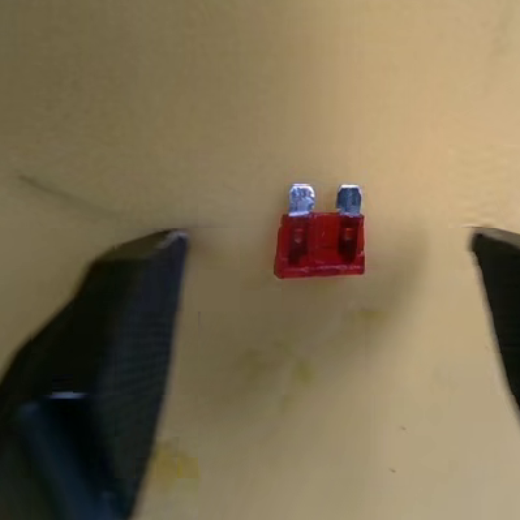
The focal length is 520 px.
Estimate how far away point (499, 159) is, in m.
0.117
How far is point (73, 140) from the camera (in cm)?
8.7
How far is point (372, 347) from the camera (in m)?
0.117
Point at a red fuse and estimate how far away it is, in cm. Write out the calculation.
Location: (319, 244)
Opposite edges: (278, 231), (364, 231)
Size in pixels = 364 - 278 = 86 px
True size ~ 1.8 cm
Distance = focal length * true size / size in pixels = 520 * 1.8 / 86 = 10.9 cm
